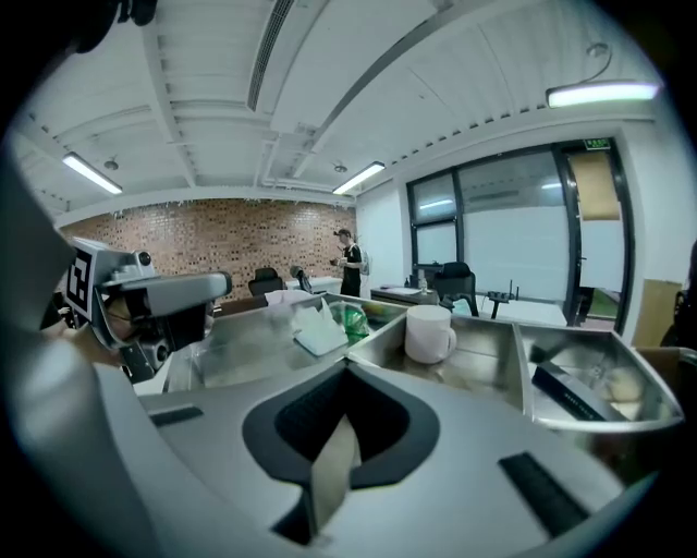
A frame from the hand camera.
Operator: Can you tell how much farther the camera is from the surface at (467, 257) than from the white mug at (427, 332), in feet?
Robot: 6.7 feet
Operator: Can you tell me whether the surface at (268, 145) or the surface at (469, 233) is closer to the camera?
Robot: The surface at (268, 145)
